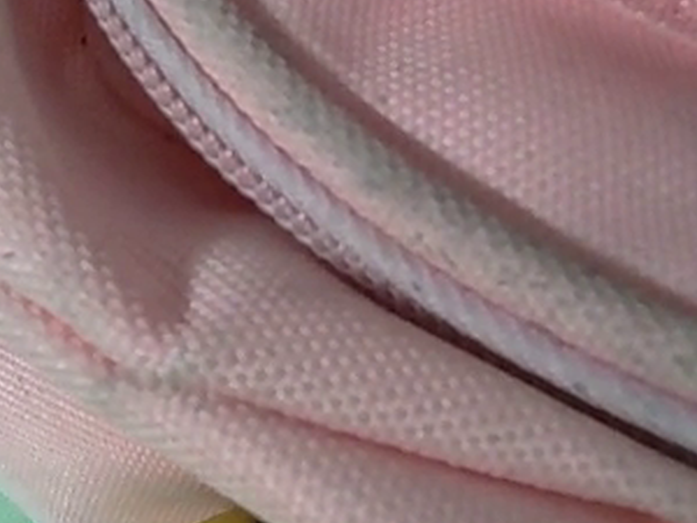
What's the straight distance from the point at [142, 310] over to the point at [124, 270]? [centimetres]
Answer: 0.3 cm.
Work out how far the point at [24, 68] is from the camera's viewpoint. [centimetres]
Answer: 7.1 cm.
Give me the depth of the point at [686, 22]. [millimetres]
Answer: 68 mm.
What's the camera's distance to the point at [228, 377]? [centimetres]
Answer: 6.5 cm.
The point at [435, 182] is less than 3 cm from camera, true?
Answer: No.
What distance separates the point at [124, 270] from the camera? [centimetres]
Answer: 6.7 cm.
